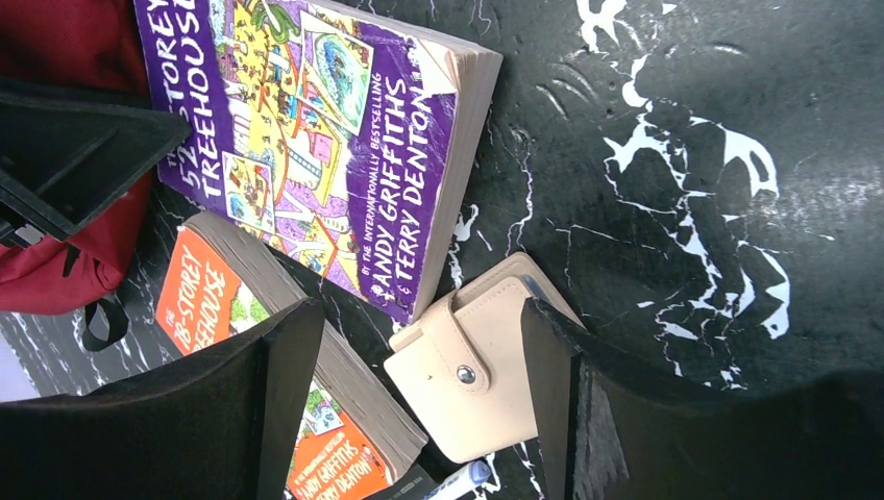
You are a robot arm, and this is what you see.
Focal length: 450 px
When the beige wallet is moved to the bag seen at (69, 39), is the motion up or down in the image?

up

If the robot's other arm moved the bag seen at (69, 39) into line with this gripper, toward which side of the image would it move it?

right

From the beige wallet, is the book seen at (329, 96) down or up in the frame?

up

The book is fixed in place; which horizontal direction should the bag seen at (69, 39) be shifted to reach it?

right

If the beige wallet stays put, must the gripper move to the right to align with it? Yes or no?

yes

